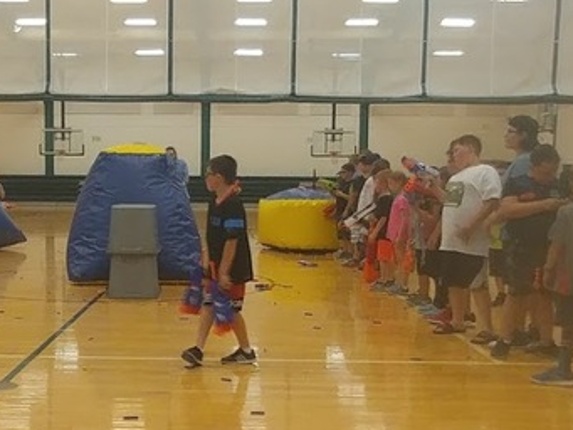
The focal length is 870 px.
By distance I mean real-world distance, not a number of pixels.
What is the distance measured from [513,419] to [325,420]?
3.16 ft

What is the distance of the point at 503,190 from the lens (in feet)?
19.6

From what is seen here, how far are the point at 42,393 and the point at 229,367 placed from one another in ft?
4.20

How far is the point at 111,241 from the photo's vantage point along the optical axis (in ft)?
28.1

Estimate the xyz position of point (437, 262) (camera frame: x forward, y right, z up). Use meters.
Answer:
(7.23, 1.20, -0.39)

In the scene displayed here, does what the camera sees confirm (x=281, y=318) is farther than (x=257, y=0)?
No

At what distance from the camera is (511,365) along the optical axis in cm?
585

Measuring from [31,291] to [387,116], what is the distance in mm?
19144

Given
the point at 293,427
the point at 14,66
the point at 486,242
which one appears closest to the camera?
the point at 293,427

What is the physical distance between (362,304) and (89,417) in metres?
4.48

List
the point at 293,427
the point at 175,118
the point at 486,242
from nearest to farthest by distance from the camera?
the point at 293,427 → the point at 486,242 → the point at 175,118

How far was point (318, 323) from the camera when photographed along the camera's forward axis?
734 centimetres

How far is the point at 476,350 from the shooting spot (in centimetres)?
634

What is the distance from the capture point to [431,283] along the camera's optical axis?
31.7ft

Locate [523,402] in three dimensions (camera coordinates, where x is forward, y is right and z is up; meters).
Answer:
(4.90, 1.28, -1.03)

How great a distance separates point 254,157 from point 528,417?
2283 cm

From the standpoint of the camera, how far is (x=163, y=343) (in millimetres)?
6284

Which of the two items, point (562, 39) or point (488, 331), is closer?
point (488, 331)

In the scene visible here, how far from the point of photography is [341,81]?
1281 cm

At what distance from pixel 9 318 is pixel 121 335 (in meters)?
1.24

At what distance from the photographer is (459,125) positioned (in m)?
27.1

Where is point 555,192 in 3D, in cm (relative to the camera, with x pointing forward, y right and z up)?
(572, 167, 14)

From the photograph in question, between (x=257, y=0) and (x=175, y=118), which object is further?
(x=175, y=118)
